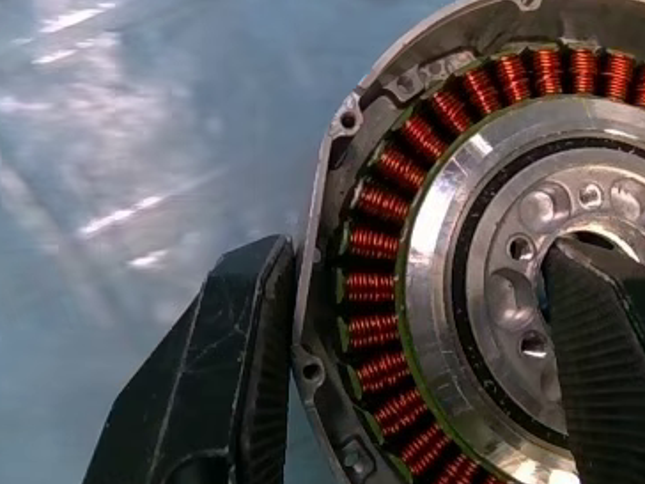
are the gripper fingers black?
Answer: yes, both fingers are black.
What's the depth of the spot at 156,50 in this frame in m?
Answer: 0.128 m
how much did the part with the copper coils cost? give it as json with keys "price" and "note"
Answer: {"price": null, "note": "can't tell the price from a photo"}
Estimate how far the motor housing at 509,298 lies from the spot at 411,165 in the physical scene. Use m.
Answer: 0.023 m
Is the spot at 45,179 set back farther from the camera than the motor housing at 509,298?
Answer: Yes
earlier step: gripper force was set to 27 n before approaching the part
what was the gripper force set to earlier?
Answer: it was 27 n
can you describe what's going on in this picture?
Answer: a black two-fingered gripper is positioned around a round metal motor part, with one finger outside its rim and the other over the hole in the middle. a ring of copper-coloured coils runs around the inside of the metal casing. it's all over a shiny bluish surface with bright reflections.
